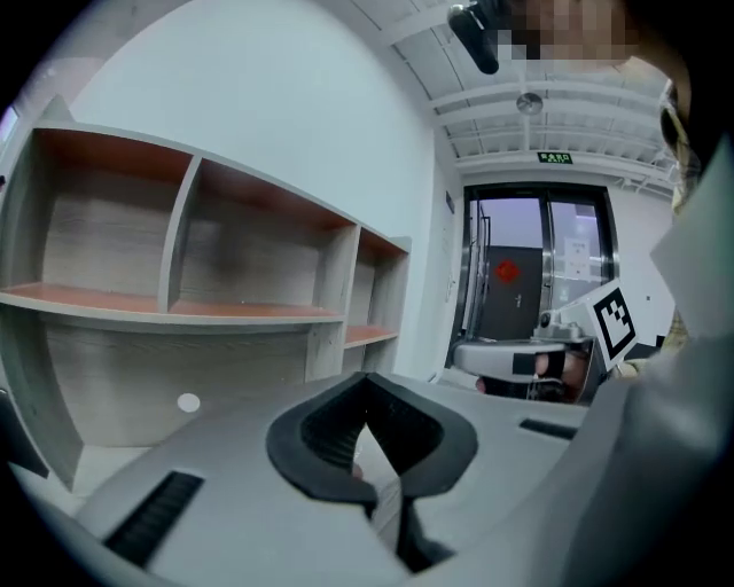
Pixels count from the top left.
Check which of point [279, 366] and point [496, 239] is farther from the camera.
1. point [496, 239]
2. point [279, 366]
1. point [496, 239]
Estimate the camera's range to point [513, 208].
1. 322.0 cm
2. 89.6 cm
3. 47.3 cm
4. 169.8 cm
4. 169.8 cm
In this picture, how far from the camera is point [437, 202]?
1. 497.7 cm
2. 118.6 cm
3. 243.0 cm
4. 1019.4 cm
2. 118.6 cm
